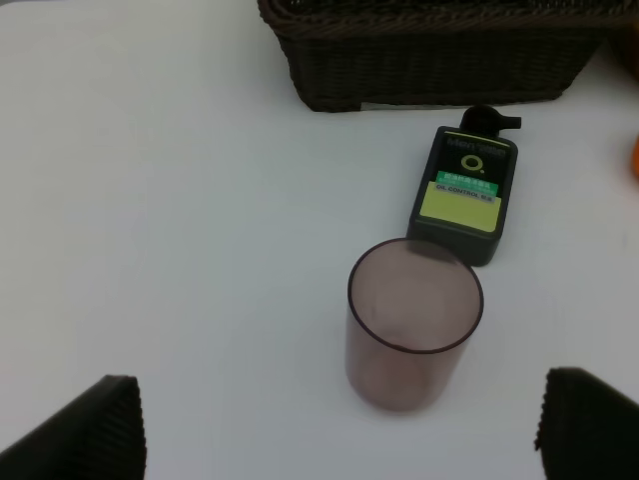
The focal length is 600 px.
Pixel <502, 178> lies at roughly 44.2 centimeters from the camera.
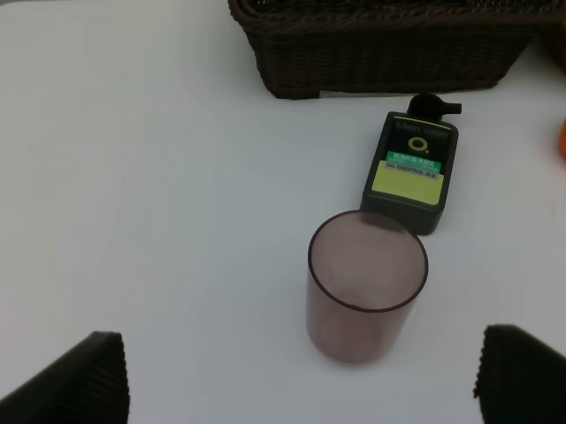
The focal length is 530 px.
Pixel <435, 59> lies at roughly 50.2 centimeters from the camera.
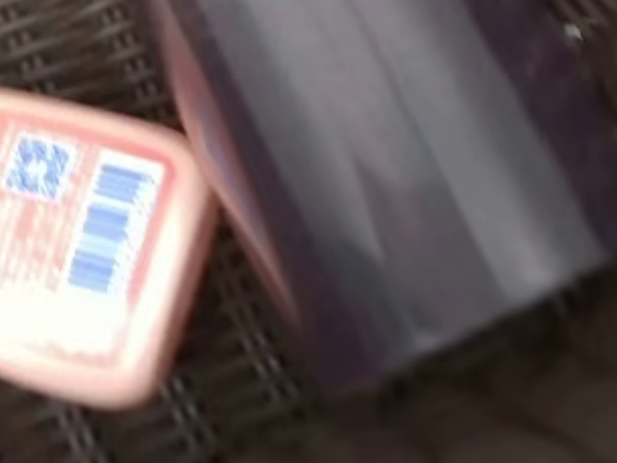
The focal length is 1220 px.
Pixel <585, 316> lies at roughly 24.5 centimeters from the camera.
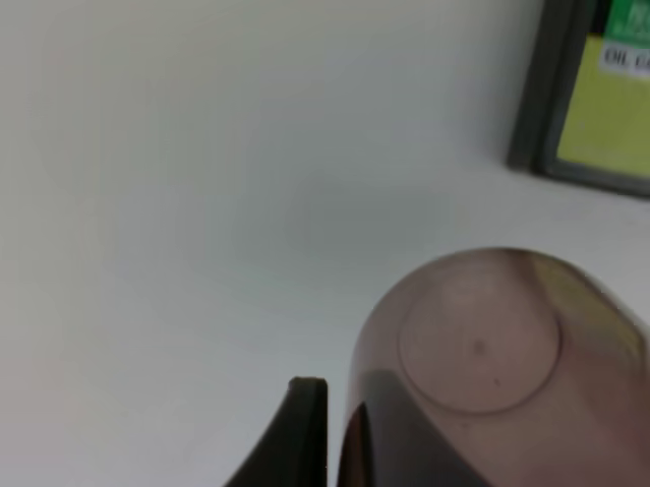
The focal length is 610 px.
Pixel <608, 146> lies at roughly 17.8 centimeters from the camera.
